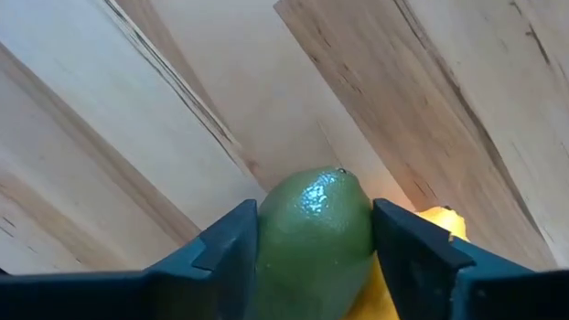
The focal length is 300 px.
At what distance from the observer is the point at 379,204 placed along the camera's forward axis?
0.098 meters

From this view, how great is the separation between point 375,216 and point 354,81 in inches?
2.10

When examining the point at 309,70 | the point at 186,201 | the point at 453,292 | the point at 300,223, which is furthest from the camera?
the point at 186,201

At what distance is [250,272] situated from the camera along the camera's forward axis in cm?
8.9

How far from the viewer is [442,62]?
0.375 feet

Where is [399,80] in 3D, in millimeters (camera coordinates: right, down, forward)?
(46, -32, 117)

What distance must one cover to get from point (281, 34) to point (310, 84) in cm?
2.2

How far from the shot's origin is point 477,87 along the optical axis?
11.8cm

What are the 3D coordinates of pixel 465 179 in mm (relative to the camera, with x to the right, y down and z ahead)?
(83, 9, 134)

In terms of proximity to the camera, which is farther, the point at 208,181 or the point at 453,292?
the point at 208,181

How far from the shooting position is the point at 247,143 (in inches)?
5.02

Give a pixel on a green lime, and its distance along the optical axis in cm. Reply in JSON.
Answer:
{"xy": [314, 223], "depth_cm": 9.4}

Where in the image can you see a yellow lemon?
(444, 223)

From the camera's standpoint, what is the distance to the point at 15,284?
0.035m

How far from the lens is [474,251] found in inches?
2.59

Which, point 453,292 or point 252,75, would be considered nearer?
point 453,292

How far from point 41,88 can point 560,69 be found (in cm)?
20.6

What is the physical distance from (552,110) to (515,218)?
0.054 m

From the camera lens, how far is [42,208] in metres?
0.140
